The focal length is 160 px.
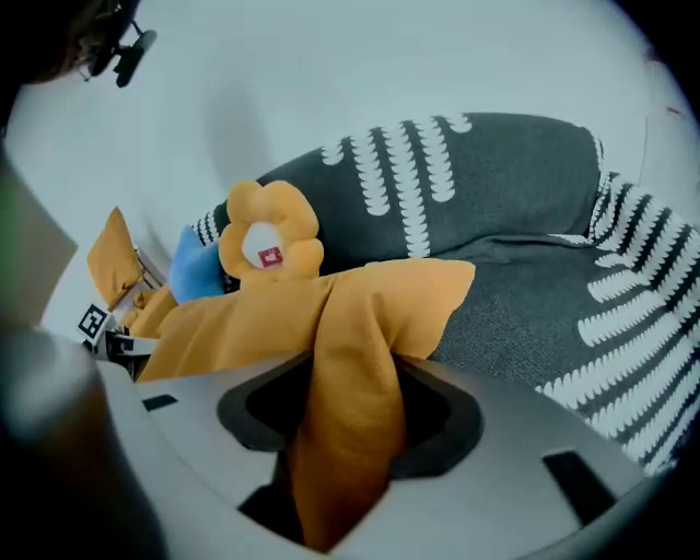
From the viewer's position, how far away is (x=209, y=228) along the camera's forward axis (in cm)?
44.9

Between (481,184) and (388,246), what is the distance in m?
0.231

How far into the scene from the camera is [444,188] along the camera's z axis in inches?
10.71

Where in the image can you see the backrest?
(492,165)

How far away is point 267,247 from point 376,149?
30.7 centimetres

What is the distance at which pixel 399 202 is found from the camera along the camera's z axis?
0.306 metres

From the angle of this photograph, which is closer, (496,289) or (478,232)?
(496,289)

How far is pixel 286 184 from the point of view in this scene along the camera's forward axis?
0.297 meters

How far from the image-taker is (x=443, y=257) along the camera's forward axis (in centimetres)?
32.5

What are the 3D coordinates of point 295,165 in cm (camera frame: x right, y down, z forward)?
(-12.6, -25.1, 32.6)

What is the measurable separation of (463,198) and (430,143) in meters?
0.122

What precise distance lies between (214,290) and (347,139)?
555 mm

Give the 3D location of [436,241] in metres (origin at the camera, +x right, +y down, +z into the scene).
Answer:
(0.180, -0.072, 0.321)

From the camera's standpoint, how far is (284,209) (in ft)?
0.997

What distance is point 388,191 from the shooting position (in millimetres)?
302

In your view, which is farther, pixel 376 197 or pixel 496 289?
pixel 376 197

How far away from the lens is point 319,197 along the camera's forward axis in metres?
0.338
